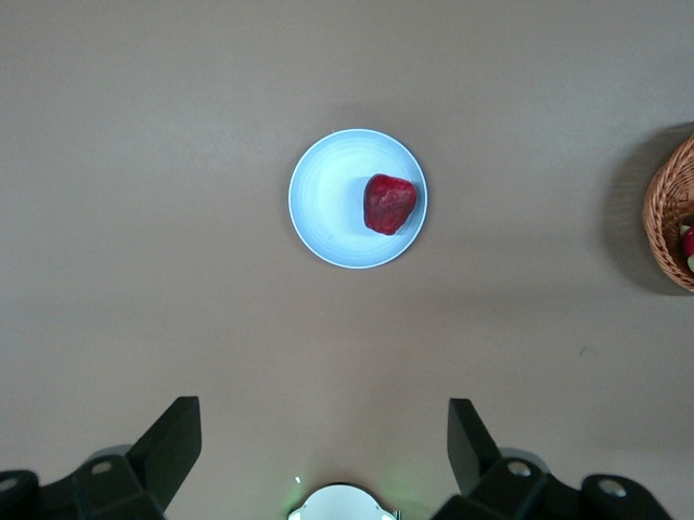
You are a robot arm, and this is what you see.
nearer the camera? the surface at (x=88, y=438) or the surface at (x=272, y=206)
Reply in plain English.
The closer one is the surface at (x=272, y=206).

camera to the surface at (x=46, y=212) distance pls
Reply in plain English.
Depth: 65.7 cm.

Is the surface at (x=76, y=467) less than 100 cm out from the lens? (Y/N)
Y

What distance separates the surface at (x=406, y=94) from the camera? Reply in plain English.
I'd say 59.6 cm.

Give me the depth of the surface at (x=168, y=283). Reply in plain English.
It's about 66.9 cm away.

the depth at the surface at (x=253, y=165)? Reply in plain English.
Estimated at 62.6 cm.

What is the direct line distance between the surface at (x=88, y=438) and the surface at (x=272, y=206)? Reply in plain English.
Close to 53.3 cm.

